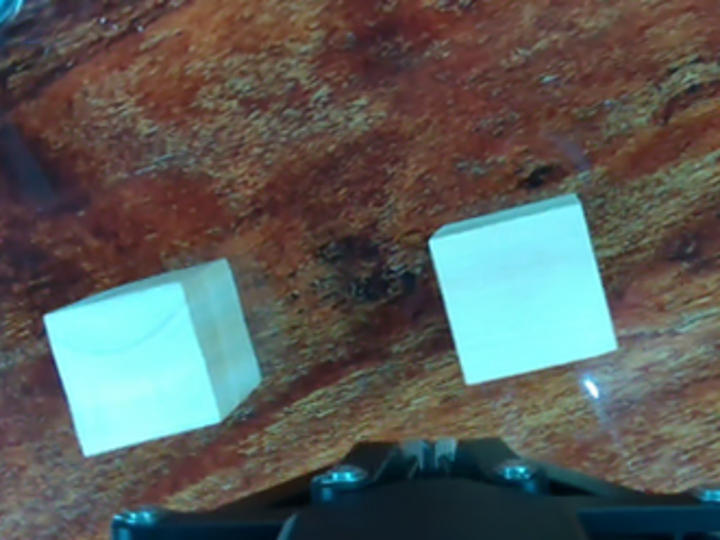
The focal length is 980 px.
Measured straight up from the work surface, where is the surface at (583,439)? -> Measured up from the work surface, the surface at (583,439) is at 0 millimeters.
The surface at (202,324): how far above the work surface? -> The surface at (202,324) is 51 millimeters above the work surface.
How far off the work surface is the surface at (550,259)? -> Relative to the work surface, the height of the surface at (550,259) is 59 millimeters.
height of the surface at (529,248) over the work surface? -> Measured up from the work surface, the surface at (529,248) is at 59 millimeters.
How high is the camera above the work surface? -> The lens's height over the work surface is 427 millimeters.
